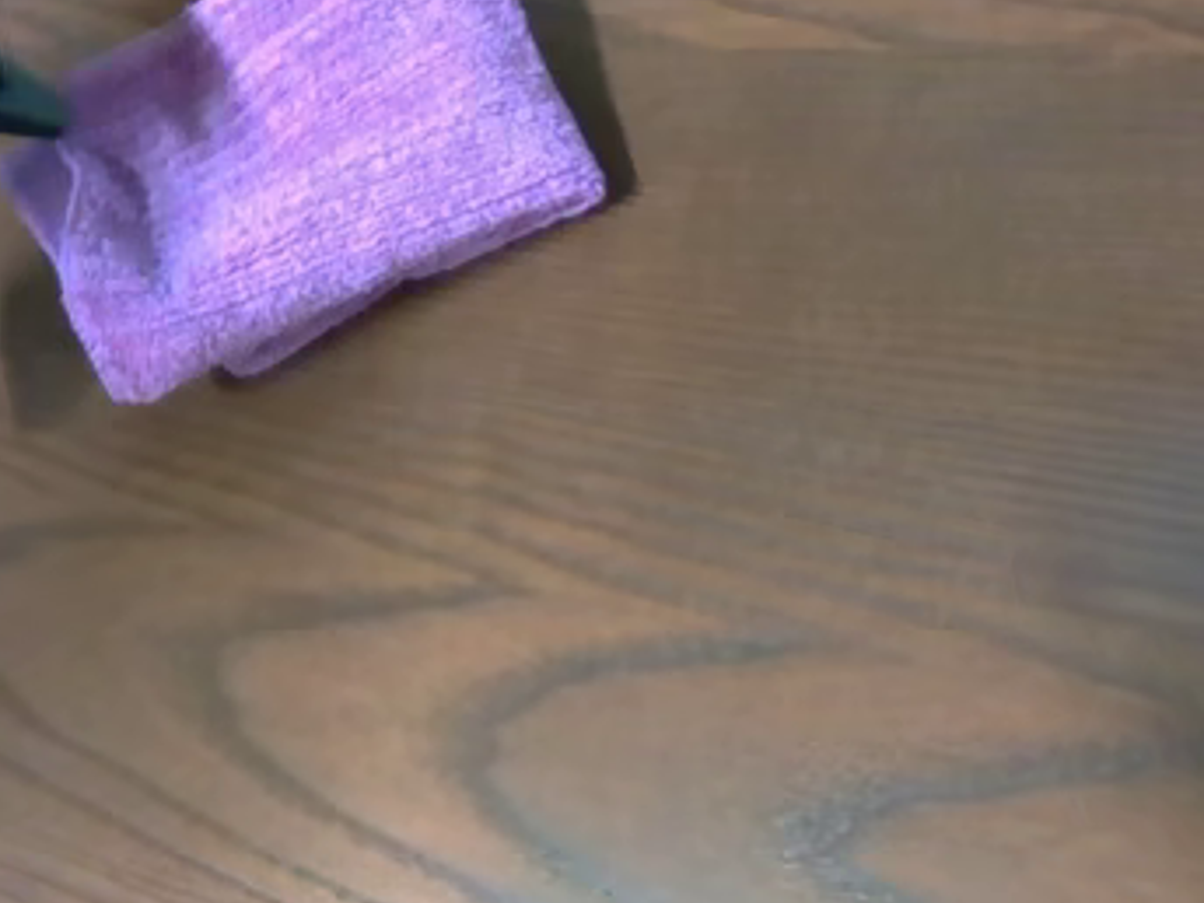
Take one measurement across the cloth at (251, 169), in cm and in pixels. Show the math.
Physical span ~ 15.2 cm
Edges: (57, 266), (527, 34)
Span in pixels = sqrt((527 - 57)**2 + (266 - 34)**2) = 524 px
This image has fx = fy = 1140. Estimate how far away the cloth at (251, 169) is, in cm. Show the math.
Distance = focal length * physical span / span in pixels = 1140 * 15.2 / 524 = 33.1 cm
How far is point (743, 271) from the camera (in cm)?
31.8
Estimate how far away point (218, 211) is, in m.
0.323
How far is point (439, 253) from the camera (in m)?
0.324
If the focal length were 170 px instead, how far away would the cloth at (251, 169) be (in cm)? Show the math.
Distance = focal length * physical span / span in pixels = 170 * 15.2 / 524 = 4.9 cm
